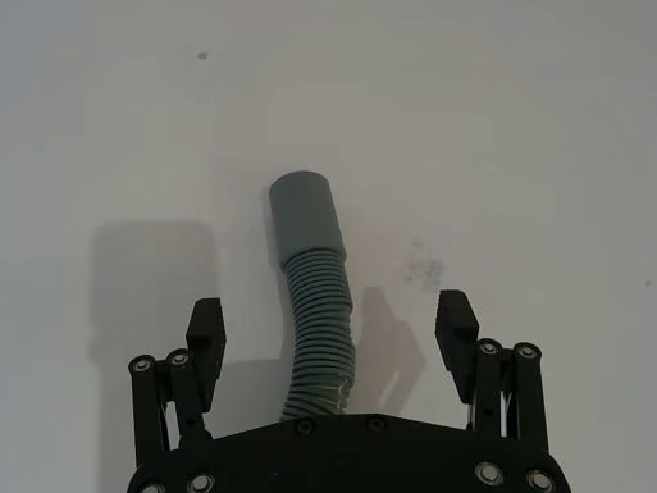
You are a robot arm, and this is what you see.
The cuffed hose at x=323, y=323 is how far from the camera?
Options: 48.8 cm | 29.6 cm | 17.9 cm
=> 17.9 cm
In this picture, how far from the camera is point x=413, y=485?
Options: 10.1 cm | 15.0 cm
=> 10.1 cm
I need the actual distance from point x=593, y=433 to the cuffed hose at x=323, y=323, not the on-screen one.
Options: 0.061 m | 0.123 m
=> 0.123 m
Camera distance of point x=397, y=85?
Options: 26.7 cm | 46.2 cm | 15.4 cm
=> 26.7 cm
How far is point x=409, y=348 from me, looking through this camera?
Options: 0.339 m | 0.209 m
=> 0.209 m
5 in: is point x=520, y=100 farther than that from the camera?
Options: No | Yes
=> Yes
